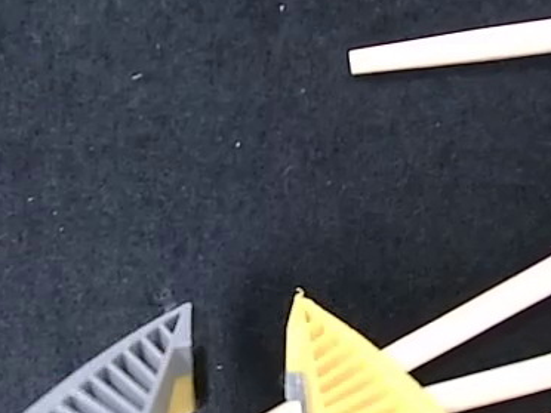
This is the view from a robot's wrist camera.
Euclidean distance the black cloth located at x=3, y=93 to pixel x=21, y=410: 6.6 cm
the black cloth located at x=3, y=93 depth: 13.8 cm
real distance pixel x=483, y=264 to pixel x=212, y=360: 5.5 cm
distance camera to pixel x=483, y=264: 12.7 cm
3D distance between pixel x=46, y=207 and pixel x=15, y=216: 0.7 cm
point-to-point distance pixel x=92, y=216–pixel x=451, y=366: 7.6 cm
pixel x=15, y=216 distance to camera: 13.7 cm
